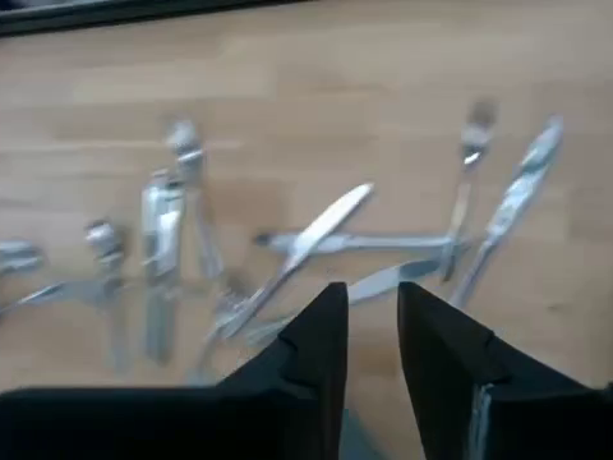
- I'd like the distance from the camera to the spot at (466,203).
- 372 mm
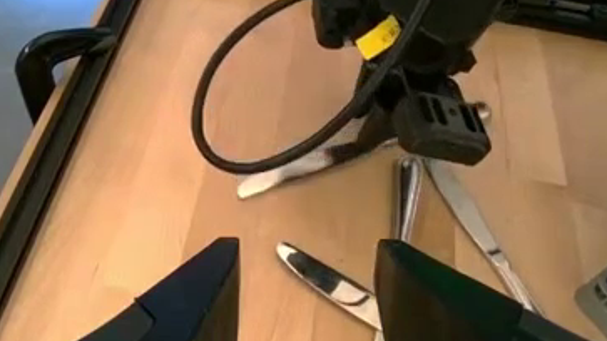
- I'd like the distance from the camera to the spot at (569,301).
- 393 mm
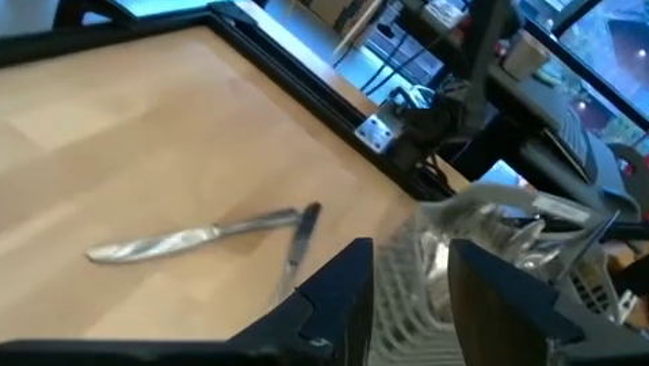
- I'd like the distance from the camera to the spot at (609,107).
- 2656 mm
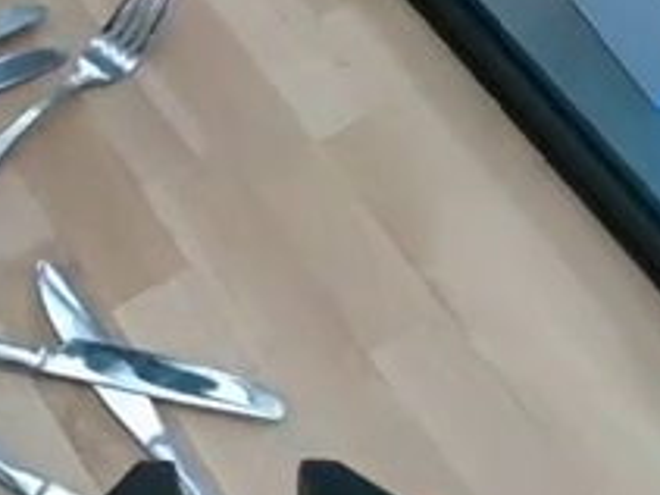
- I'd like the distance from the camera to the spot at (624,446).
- 492 mm
